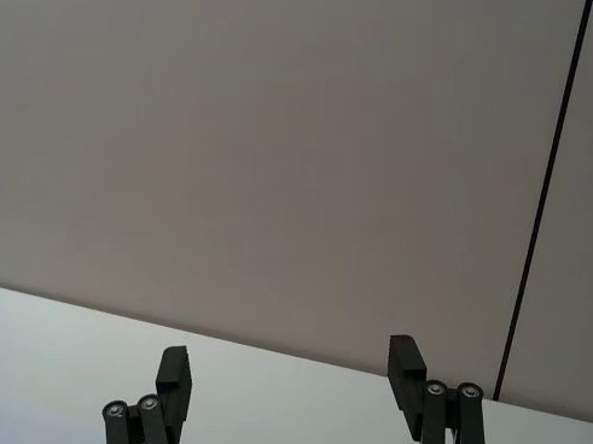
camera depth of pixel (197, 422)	40 cm
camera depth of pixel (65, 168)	49 cm
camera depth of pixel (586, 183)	35 cm
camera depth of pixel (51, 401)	41 cm
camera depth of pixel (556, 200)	36 cm
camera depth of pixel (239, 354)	48 cm
